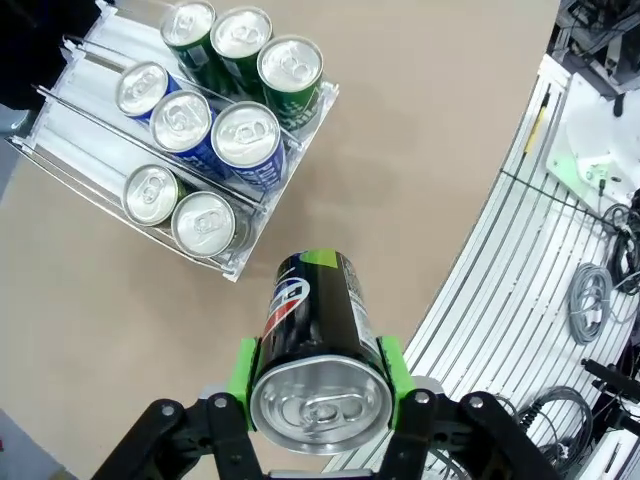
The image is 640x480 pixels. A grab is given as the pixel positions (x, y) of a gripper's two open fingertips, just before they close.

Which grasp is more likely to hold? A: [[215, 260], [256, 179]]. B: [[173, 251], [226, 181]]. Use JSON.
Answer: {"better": "B", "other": "off_balance"}

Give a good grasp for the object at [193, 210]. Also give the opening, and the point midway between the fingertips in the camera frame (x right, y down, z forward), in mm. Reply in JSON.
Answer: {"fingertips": [[175, 252], [216, 179]], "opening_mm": 73, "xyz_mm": [-108, -23, 297]}

